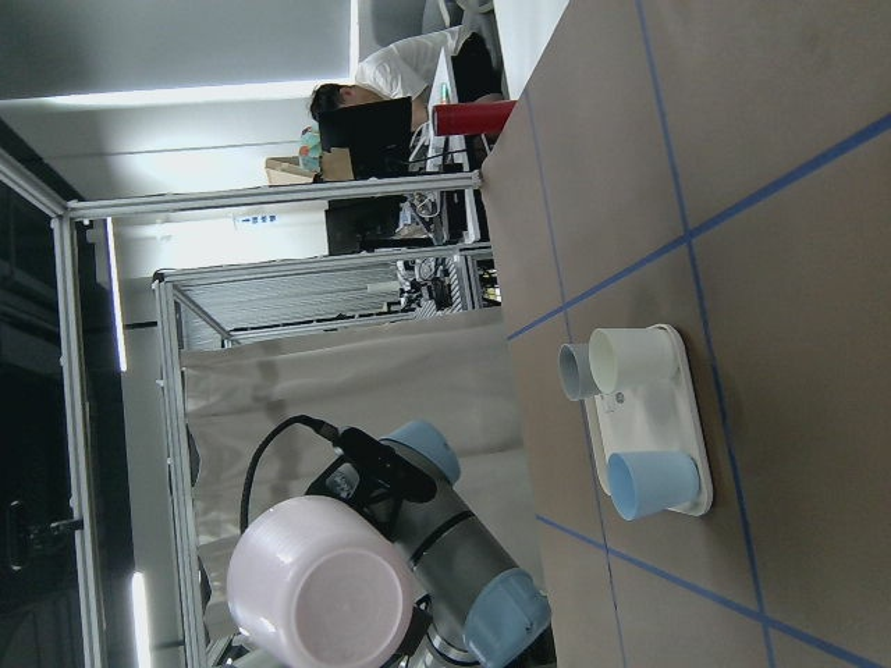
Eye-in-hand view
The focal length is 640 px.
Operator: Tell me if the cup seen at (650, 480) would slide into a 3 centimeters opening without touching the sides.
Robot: no
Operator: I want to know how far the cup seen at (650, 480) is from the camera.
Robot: 70.9 centimeters
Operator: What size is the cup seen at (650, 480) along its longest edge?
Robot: 10.1 centimeters
